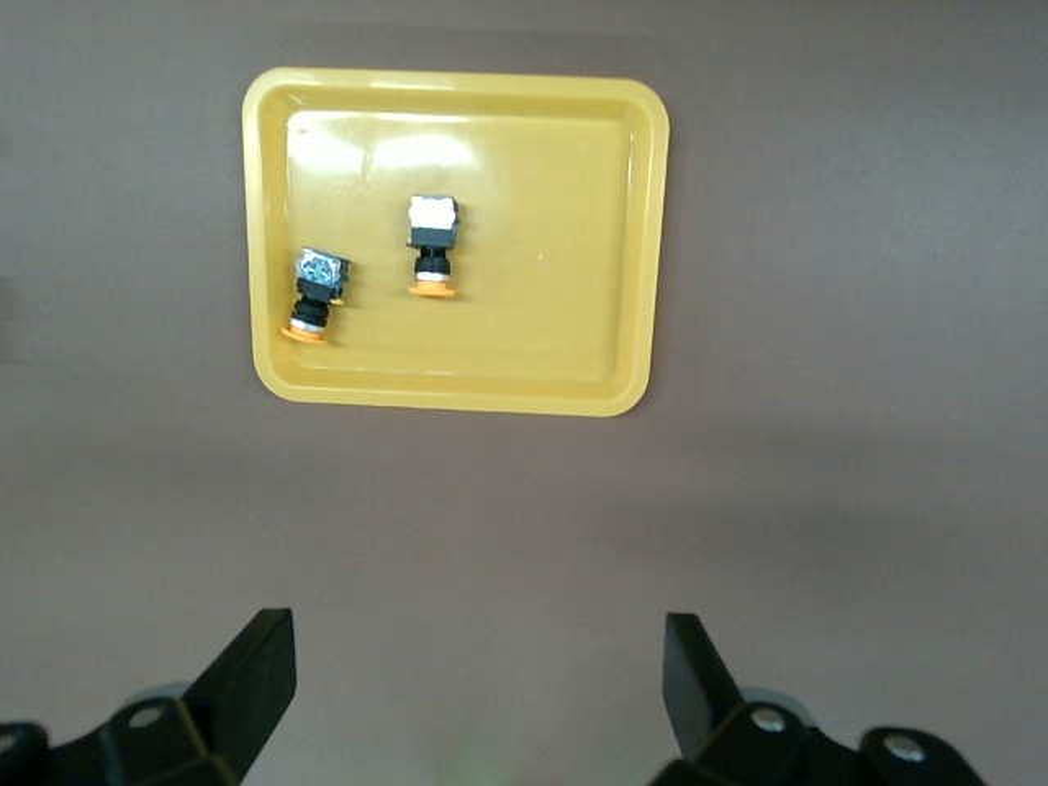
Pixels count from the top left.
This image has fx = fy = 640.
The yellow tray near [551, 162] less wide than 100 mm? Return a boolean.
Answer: false
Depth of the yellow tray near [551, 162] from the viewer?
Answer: 52.4 cm.
